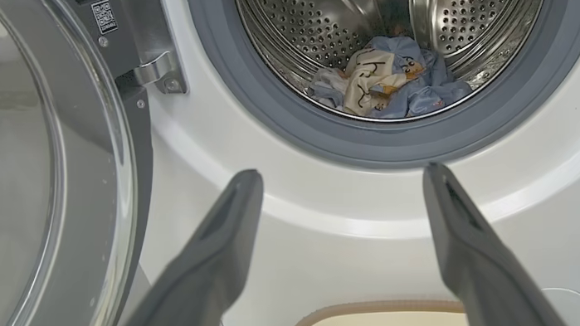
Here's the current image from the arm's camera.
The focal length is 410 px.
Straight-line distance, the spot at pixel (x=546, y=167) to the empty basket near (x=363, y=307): 23.5 cm.
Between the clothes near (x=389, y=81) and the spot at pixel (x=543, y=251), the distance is 28.7 cm.
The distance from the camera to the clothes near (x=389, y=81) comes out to 55.4 cm.
